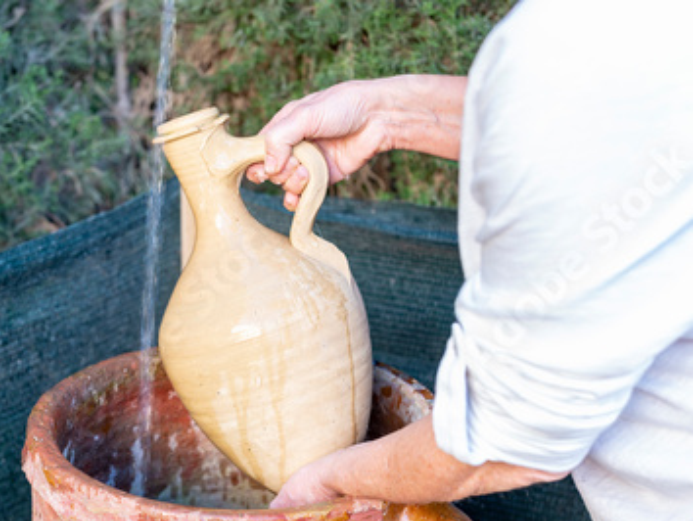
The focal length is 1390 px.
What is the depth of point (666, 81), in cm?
95.0
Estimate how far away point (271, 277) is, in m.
1.276
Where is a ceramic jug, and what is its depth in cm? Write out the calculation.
Location: (263, 316)
Opposite edges: (212, 108), (302, 465)
Apparent size = sqrt((302 - 212)**2 + (465 - 108)**2) = 368 px
True size ~ 34.1 cm
Depth = focal length * true size / apparent size = 1390 * 34.1 / 368 = 128.8 cm
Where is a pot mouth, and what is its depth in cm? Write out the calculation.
Location: (188, 518)
Opposite edges: (24, 455), (384, 514)
Apparent size = sqrt((384 - 24)**2 + (514 - 455)**2) = 365 px
True size ~ 30.4 cm
Depth = focal length * true size / apparent size = 1390 * 30.4 / 365 = 115.8 cm
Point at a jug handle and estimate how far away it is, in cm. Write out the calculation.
Location: (306, 198)
Opposite edges: (249, 138), (351, 283)
Apparent size = sqrt((351 - 249)**2 + (283 - 138)**2) = 177 px
True size ~ 16.9 cm
Depth = focal length * true size / apparent size = 1390 * 16.9 / 177 = 132.7 cm
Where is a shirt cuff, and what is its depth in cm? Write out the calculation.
Location: (511, 410)
Opposite edges: (435, 386), (598, 435)
Apparent size = sqrt((598 - 435)**2 + (435 - 386)**2) = 170 px
True size ~ 12.4 cm
Depth = focal length * true size / apparent size = 1390 * 12.4 / 170 = 101.4 cm
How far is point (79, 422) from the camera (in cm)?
139.6
